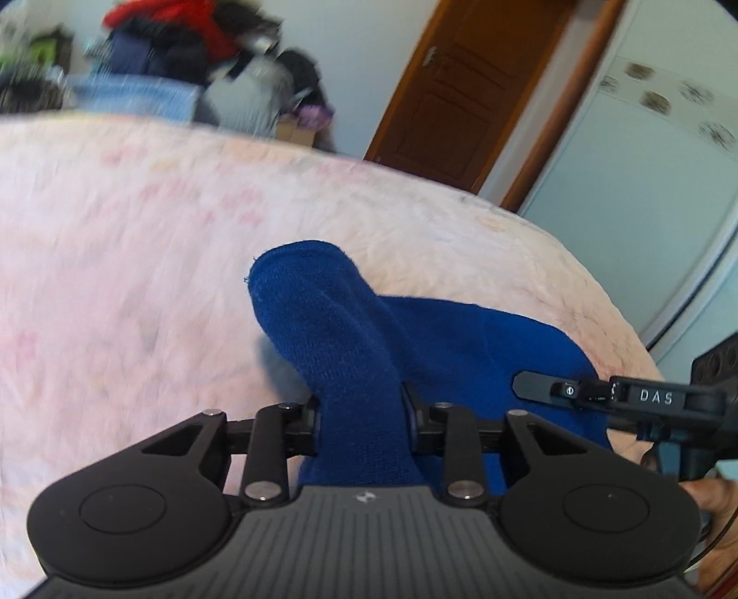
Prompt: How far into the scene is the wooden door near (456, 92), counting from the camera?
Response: around 1878 mm

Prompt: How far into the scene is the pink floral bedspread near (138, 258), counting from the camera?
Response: around 198 mm

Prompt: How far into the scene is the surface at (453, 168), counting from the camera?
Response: around 2267 mm

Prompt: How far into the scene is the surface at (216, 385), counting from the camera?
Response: around 162 mm

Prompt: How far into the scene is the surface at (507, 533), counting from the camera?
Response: around 46 mm

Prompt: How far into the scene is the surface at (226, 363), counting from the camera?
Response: around 174 mm

